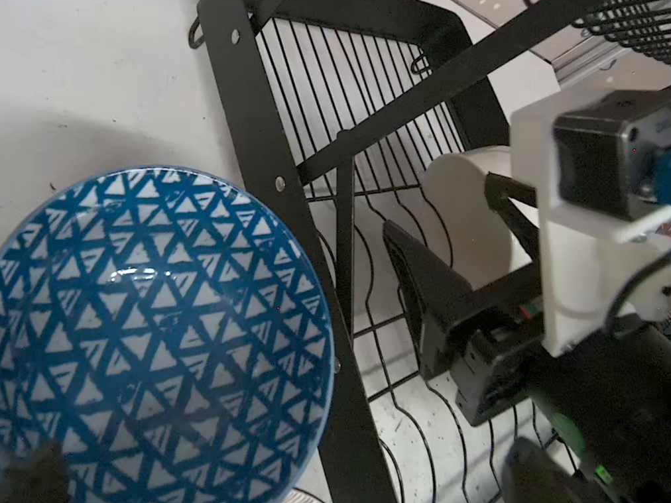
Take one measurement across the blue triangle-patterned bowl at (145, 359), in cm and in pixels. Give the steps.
True span ~ 11.5 cm
Edges: (9, 236), (293, 486)
Span in pixels = sqrt((293 - 9)**2 + (486 - 236)**2) = 378 px
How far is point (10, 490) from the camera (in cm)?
7.7
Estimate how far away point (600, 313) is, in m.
0.172
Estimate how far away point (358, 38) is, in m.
0.457
